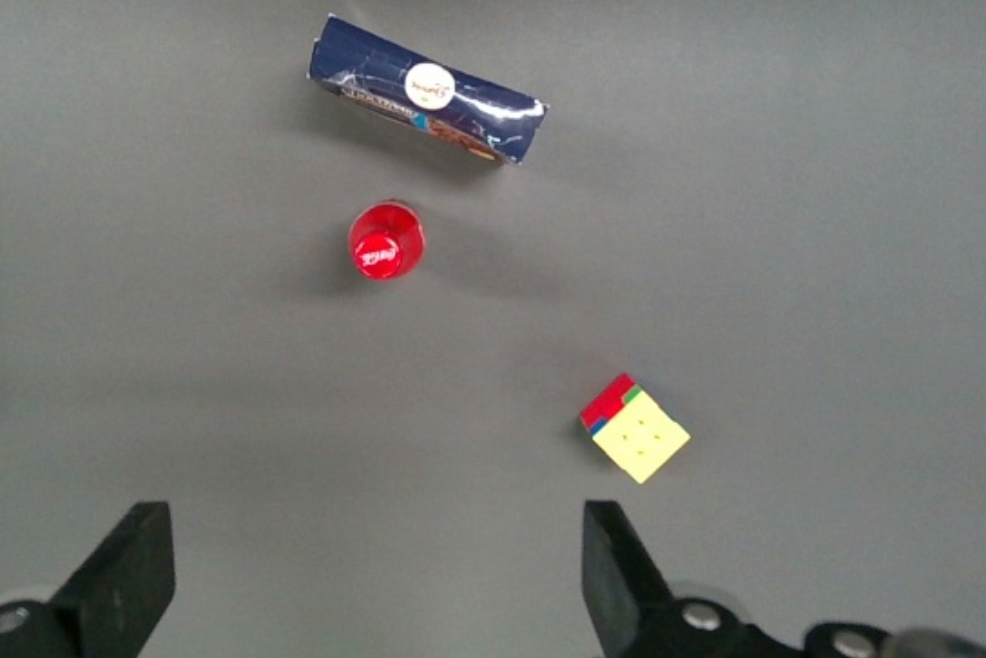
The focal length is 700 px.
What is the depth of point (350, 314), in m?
0.60
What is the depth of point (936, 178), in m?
0.57
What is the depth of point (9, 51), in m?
0.57
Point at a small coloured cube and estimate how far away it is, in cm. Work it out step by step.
Position in the image: (626, 423)
Endpoints: (599, 395), (665, 461)
Apparent span = √((665 − 599)² + (461 − 395)²) = 93 px
True span ≈ 7.3 cm
Distance = focal length × true span ÷ apparent span = 700 × 7.3 ÷ 93 = 54.9 cm
